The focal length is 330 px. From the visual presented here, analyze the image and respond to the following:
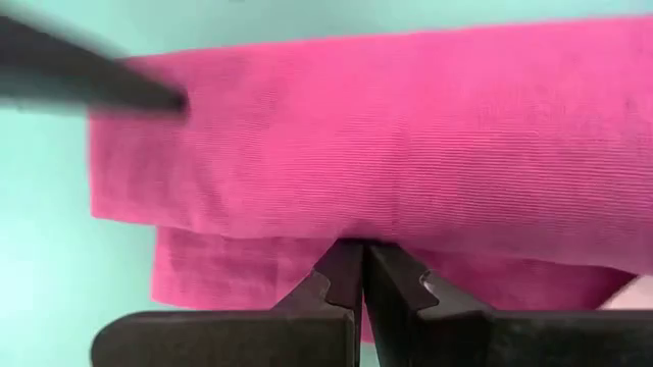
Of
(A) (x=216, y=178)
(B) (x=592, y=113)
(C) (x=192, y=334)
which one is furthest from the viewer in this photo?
(A) (x=216, y=178)

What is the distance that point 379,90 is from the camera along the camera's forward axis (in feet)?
0.32

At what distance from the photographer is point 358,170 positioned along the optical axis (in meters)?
0.09

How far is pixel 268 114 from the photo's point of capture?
0.10 metres

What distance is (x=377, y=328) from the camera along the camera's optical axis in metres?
0.09

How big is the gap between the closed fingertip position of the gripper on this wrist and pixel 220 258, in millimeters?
65

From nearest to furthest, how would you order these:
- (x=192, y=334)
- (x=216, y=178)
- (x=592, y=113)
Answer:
(x=192, y=334), (x=592, y=113), (x=216, y=178)

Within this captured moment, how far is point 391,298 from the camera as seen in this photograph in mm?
71

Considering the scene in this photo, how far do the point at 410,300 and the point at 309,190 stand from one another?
46 millimetres

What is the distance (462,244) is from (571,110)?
0.04m

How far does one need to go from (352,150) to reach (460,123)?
3.0 centimetres

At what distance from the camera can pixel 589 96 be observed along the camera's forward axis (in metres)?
0.08

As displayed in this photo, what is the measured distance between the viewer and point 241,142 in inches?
4.17

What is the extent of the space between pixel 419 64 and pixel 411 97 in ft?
0.04

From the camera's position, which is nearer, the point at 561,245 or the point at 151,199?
the point at 561,245

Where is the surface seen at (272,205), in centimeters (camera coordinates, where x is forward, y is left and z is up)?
(10.1, 1.7, -0.6)

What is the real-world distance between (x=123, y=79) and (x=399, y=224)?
3.11 inches

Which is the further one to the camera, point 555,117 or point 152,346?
point 555,117

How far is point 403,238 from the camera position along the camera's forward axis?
0.301ft

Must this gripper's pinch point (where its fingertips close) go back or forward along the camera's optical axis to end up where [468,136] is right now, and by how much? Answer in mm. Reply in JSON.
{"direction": "back", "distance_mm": 24}

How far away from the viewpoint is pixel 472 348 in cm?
3.9

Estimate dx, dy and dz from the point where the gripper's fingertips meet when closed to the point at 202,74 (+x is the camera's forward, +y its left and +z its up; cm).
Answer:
(0.4, 5.4, 5.8)

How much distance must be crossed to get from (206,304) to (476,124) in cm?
12.5

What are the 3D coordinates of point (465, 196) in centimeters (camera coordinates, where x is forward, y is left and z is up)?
(8.6, -3.5, -0.3)

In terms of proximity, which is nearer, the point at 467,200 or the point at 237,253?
the point at 467,200

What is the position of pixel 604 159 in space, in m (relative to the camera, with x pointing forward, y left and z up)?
(0.076, -0.064, 0.006)

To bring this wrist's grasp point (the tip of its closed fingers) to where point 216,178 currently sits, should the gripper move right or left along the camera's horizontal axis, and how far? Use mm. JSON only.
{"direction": "left", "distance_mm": 47}
